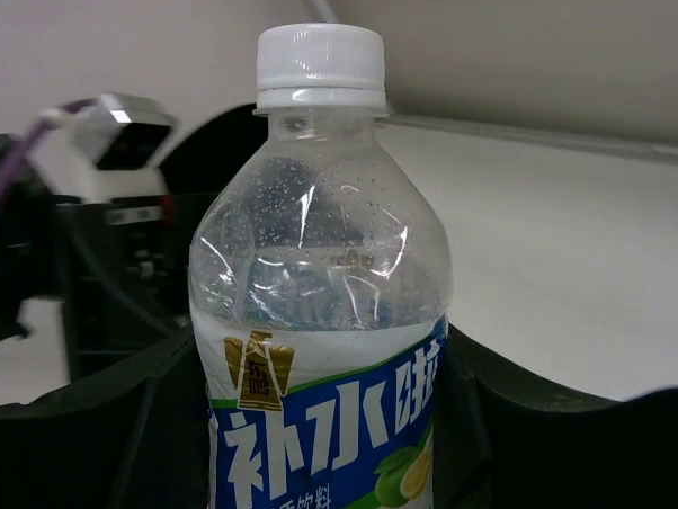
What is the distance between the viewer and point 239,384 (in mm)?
85

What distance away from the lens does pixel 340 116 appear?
0.105 m

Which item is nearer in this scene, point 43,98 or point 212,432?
point 212,432

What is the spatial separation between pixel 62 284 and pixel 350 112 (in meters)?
0.196

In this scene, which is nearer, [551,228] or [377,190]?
[377,190]

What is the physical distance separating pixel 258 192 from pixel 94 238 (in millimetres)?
160

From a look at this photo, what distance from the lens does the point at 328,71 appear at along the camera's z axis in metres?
0.096

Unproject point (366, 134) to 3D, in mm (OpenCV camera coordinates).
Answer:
(7, -30, 110)

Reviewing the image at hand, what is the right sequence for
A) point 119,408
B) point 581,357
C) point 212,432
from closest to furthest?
1. point 119,408
2. point 212,432
3. point 581,357

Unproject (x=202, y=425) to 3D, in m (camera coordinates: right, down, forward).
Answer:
(-0.032, 0.040, 0.104)

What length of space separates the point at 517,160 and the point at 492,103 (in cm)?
13.2

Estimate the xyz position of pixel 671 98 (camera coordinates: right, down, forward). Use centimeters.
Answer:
(39.2, -18.4, 51.8)

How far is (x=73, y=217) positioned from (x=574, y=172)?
0.591m

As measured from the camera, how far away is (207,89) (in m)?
0.746

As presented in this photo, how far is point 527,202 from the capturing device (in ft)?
1.966

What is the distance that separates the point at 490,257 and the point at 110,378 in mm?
544

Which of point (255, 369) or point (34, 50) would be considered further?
point (34, 50)

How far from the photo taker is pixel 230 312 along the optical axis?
0.089 metres

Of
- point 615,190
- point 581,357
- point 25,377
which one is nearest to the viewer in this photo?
point 581,357

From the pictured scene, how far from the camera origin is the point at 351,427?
0.276 ft

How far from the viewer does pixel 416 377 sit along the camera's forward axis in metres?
0.090

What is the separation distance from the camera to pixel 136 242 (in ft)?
0.909

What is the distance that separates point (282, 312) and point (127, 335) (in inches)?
7.04
